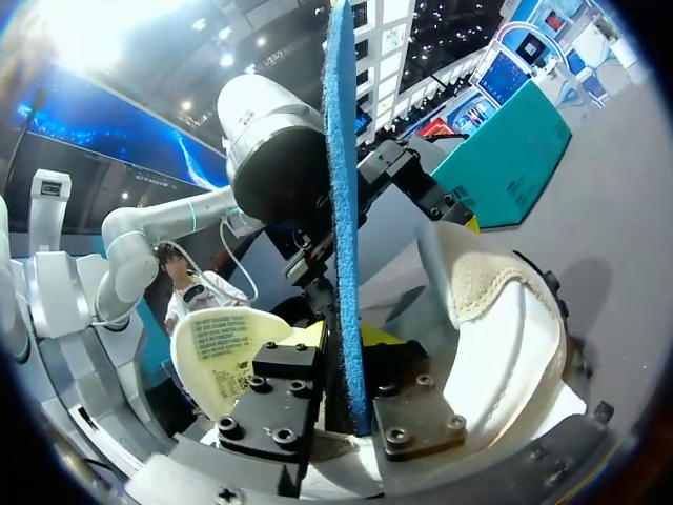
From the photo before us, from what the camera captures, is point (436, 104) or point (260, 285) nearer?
point (260, 285)

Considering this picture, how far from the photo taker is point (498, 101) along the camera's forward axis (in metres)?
4.425

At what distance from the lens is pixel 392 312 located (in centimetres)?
37.5

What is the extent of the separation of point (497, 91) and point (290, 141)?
24.892 feet

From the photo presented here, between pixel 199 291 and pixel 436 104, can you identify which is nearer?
pixel 199 291

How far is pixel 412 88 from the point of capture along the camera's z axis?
19.036 feet

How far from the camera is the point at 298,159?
11.9 cm

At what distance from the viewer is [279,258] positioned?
2.683m

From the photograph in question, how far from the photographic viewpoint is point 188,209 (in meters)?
0.491

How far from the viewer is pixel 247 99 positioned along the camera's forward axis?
0.193 meters

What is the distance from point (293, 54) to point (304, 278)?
6.128m

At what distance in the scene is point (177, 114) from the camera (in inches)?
148.44

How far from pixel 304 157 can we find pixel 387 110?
760.1 centimetres

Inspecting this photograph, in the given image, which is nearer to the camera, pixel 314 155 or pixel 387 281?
pixel 314 155

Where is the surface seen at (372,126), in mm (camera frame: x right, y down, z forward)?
(1002, -3697, 6412)

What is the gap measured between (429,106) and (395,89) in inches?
48.62

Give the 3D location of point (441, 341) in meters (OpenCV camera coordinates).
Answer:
(0.101, 0.100, 0.195)
